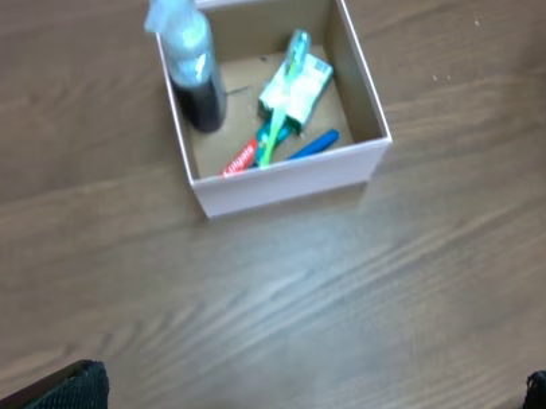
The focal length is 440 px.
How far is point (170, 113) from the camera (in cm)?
49.6
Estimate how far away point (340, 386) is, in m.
0.441
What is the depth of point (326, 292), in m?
0.462
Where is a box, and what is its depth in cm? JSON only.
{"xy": [256, 16], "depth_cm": 45.5}
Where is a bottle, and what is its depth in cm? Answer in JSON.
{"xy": [179, 23], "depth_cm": 36.0}
